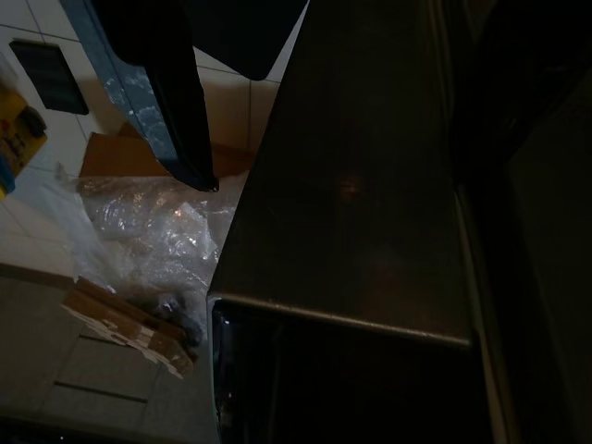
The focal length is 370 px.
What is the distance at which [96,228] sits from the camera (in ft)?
2.93

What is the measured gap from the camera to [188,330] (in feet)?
3.10

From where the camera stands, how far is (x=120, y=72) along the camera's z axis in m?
0.07

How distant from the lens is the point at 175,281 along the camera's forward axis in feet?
2.97

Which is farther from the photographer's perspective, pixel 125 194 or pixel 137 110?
pixel 125 194

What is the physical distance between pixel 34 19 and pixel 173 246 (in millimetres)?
644

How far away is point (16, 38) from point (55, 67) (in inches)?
4.01

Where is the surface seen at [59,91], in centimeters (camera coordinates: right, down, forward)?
(-66.2, -39.2, 103.0)

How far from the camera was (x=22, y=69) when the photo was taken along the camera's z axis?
100.9 centimetres

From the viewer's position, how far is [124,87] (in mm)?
68

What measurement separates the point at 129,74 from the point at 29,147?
1343mm

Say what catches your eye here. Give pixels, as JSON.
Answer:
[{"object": "dark edge panel", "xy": [360, 185]}]

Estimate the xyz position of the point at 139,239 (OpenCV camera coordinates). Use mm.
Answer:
(-376, 22, 891)

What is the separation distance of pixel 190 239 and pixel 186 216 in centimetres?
5.4

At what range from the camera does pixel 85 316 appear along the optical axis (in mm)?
903

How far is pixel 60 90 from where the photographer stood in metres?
1.03

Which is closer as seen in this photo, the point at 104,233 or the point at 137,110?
the point at 137,110
